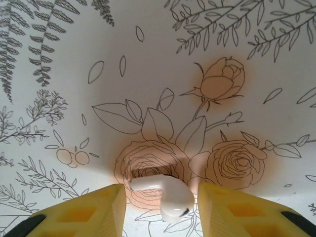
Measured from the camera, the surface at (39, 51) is 9.0 cm away.
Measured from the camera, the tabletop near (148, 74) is 8.5 cm away.
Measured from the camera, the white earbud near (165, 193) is 8.8 cm away.
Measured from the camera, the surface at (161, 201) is 8.9 cm away.
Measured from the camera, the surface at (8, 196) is 11.9 cm away.
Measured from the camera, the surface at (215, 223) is 6.7 cm away.
